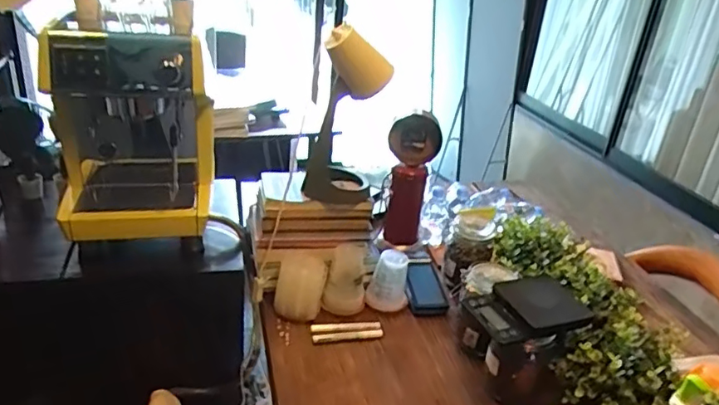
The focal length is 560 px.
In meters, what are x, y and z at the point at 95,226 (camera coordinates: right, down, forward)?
(-0.553, 0.050, 1.170)

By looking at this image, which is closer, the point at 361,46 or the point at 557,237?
the point at 361,46

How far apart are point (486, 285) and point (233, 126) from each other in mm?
1372

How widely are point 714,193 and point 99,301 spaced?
2.303 m

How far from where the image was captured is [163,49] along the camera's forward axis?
45.18 inches

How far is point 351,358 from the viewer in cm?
108.5

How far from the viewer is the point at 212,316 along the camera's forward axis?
4.374 ft

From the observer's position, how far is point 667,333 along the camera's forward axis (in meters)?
0.940

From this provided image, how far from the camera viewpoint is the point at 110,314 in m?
1.281

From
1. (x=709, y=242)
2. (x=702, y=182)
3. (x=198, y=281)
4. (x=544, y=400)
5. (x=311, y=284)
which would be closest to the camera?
(x=544, y=400)

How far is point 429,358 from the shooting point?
1.086m

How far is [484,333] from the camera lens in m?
1.091

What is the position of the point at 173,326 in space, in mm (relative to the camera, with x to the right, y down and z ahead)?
(-444, 296, 1329)

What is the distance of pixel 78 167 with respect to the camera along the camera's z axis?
137.0cm

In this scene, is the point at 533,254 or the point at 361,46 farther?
the point at 533,254

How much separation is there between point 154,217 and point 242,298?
28.0cm

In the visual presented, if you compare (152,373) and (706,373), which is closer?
(706,373)

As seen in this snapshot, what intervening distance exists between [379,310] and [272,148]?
1.577 metres

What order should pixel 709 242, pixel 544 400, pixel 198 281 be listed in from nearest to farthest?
pixel 544 400, pixel 198 281, pixel 709 242

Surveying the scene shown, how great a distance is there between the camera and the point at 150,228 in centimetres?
121.7

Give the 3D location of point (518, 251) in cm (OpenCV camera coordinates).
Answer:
(34.7, 10.6, 121.8)

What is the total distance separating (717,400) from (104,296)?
1.181 metres

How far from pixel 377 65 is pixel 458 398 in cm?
63.1
